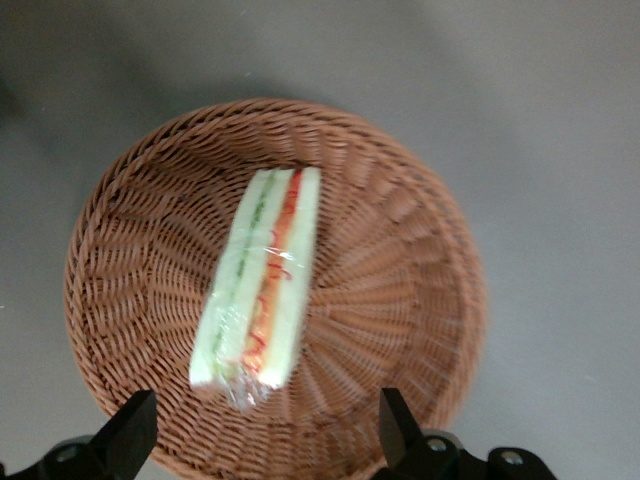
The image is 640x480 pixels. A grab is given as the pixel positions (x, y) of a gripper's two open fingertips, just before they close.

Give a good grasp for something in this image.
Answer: [[179, 306], [327, 307]]

